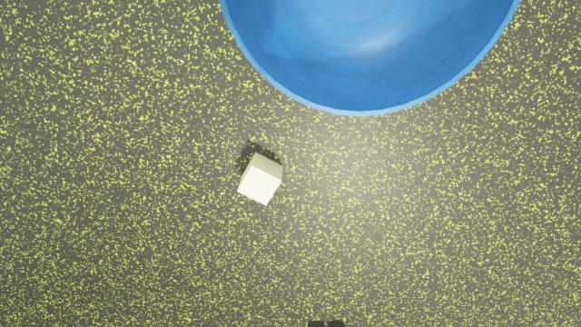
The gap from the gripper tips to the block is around 16.1 centimetres.
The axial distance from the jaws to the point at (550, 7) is 16.9 centimetres.
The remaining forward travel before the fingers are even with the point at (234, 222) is 18.5 centimetres.
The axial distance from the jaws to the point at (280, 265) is 18.7 centimetres.
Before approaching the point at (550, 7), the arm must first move 16.3 centimetres to the right and 9.8 centimetres up.
